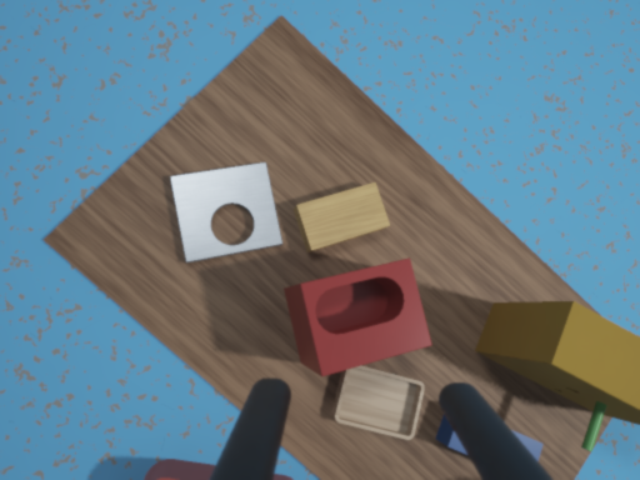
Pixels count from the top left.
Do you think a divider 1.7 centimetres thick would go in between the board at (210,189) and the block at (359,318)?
yes

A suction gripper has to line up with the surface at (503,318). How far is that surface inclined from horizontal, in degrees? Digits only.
90

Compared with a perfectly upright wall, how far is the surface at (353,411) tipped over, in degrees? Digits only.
89

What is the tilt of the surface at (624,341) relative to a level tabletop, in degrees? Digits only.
0

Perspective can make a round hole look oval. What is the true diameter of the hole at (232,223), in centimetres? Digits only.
3.4

